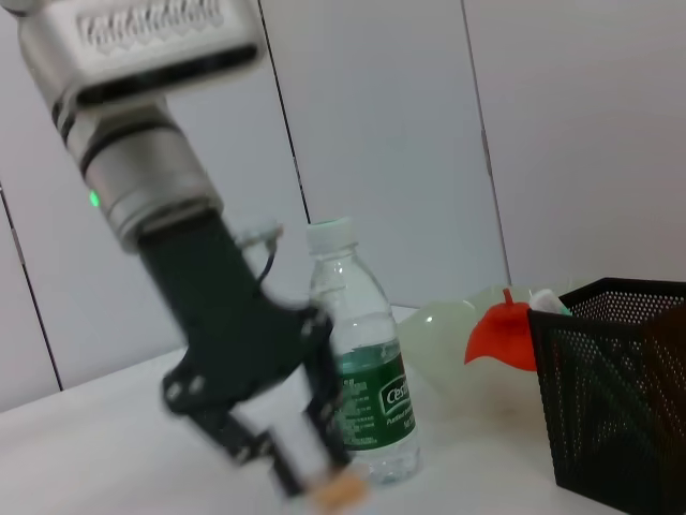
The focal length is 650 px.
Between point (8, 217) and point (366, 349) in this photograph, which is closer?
point (366, 349)

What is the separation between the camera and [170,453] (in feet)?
1.851

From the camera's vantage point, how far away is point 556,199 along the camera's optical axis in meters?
0.636

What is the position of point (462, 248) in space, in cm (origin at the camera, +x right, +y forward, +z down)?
(13.3, 76.3, -1.3)

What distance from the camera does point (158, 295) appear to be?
89.7 cm

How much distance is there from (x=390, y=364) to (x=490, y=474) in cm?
9.4

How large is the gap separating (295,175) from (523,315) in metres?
0.563

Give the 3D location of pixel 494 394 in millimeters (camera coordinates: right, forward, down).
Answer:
(108, 486, 101)

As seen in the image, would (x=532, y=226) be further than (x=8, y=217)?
No

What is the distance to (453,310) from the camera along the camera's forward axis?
2.100 feet

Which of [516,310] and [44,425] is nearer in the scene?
[516,310]

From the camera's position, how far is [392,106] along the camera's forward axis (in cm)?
79.4

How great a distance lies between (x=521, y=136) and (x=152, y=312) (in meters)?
0.542

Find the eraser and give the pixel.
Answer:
(341, 490)

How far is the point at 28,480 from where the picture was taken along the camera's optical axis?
0.569m

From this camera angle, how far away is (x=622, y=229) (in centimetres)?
58.7

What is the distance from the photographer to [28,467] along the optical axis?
0.600m

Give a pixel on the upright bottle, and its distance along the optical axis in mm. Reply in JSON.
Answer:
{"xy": [359, 366], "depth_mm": 415}

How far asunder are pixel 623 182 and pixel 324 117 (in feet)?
1.503
